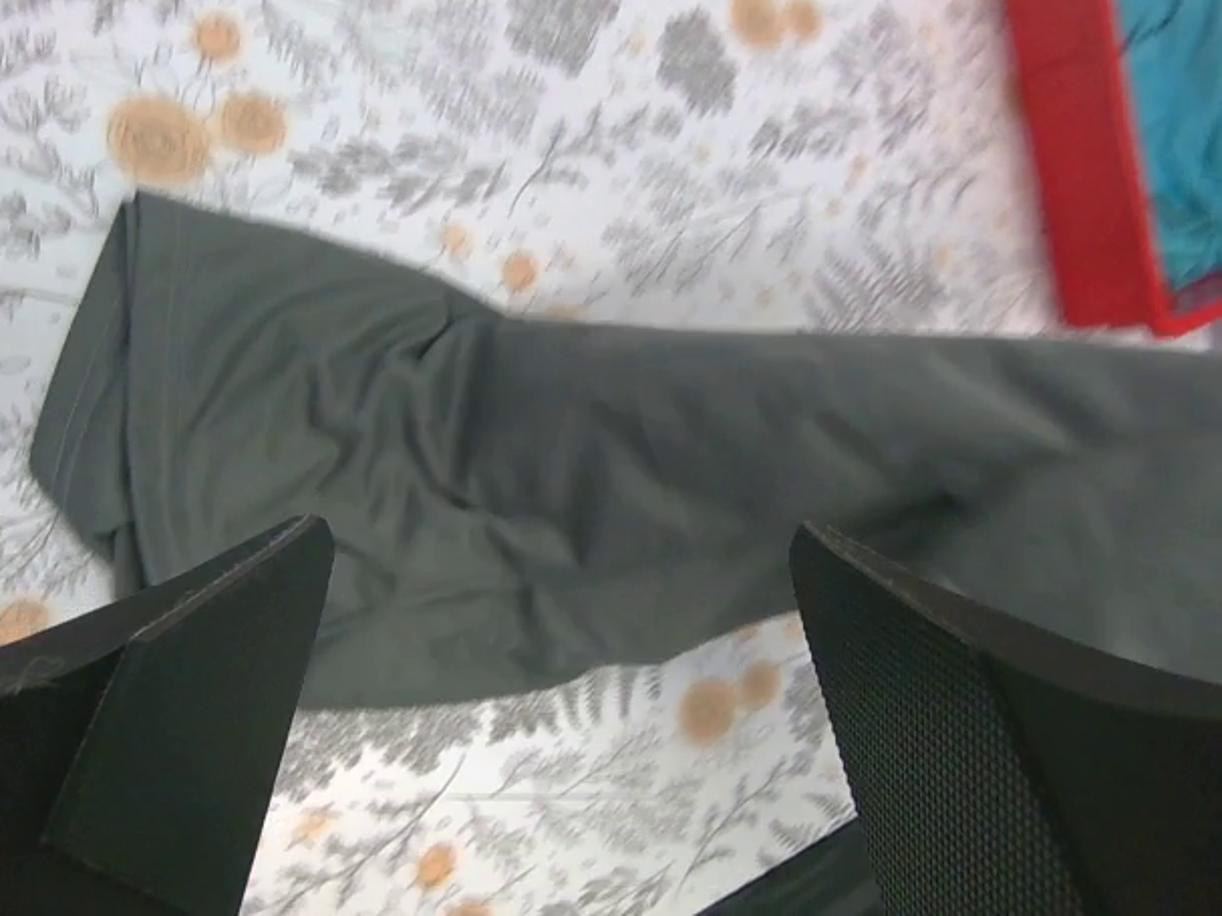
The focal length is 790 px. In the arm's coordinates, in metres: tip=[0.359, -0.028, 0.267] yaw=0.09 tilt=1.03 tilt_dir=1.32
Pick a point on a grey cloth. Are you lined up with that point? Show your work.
Grey cloth: at (552, 502)
Going straight down, the gripper lands at: (305, 507)
Offset right in the image ≈ 0.107 m
Offset up in the image ≈ 0.002 m
Image right, in the arm's axes = (cos(yaw), sin(yaw)) = (cos(0.09), sin(0.09)) = (0.996, 0.090)
Image up, in the arm's axes = (-sin(yaw), cos(yaw)) = (-0.090, 0.996)
Move = offset right · image right + offset up · image up = 0.107 · (0.996, 0.090) + 0.002 · (-0.090, 0.996) = (0.106, 0.012) m
Target = tip + move = (0.359, -0.028) + (0.106, 0.012) = (0.465, -0.016) m
Distance to move = √(0.106² + 0.012²) = 0.107 m
Lined up (within 0.02 m)? 0.107 ≥ 0.02, so no
